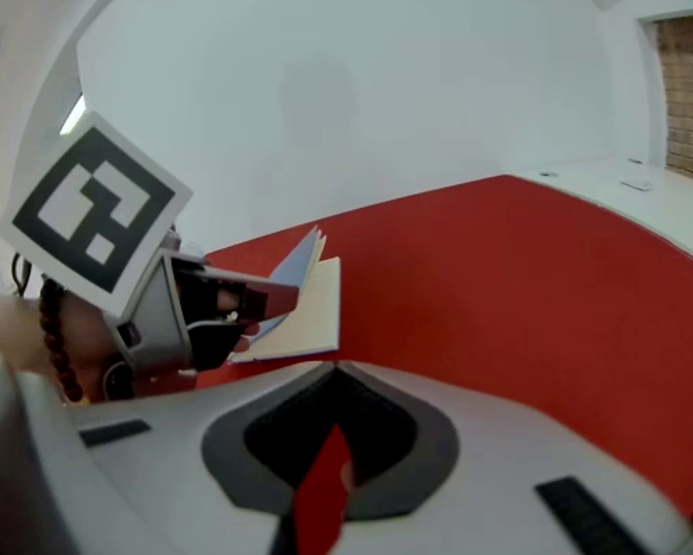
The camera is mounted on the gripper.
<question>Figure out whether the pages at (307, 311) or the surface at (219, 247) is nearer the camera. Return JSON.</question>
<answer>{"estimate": "pages at (307, 311)"}</answer>
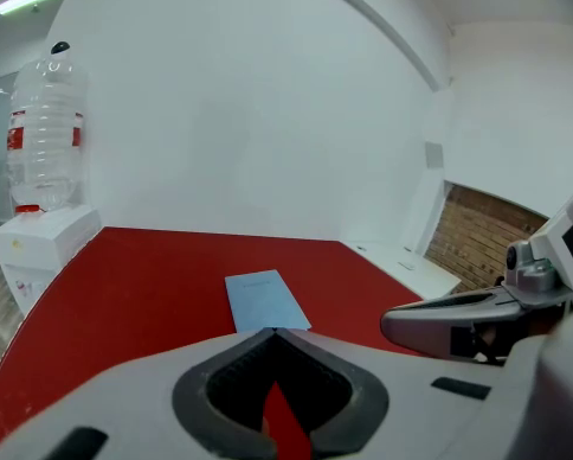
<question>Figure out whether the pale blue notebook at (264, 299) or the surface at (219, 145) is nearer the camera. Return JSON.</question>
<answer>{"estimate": "pale blue notebook at (264, 299)"}</answer>
